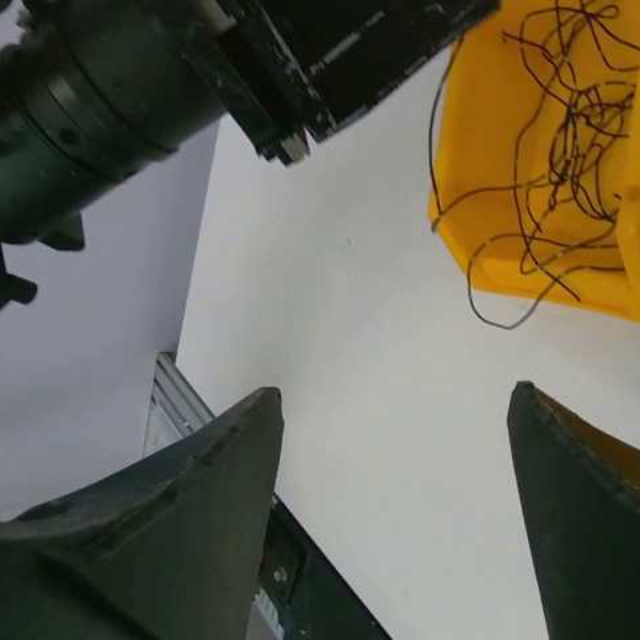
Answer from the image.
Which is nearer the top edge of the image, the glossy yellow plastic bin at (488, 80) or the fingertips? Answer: the glossy yellow plastic bin at (488, 80)
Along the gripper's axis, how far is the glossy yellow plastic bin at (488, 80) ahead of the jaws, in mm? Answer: 225 millimeters
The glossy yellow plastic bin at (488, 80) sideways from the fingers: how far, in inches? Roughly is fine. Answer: right: 2 inches
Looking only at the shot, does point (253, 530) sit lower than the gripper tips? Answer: yes
